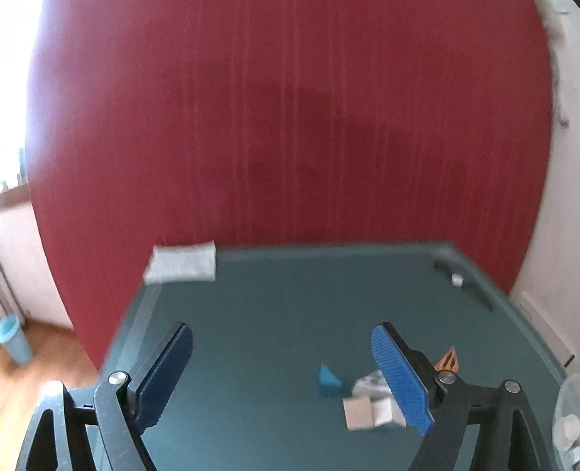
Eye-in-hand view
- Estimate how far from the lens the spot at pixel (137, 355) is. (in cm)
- 27.6 cm
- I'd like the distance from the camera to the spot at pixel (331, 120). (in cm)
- 45.7 cm
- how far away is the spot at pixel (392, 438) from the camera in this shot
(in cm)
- 19.4 cm
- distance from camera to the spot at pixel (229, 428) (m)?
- 0.208 m
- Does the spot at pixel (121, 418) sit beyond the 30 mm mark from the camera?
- yes
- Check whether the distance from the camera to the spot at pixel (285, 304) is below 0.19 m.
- no
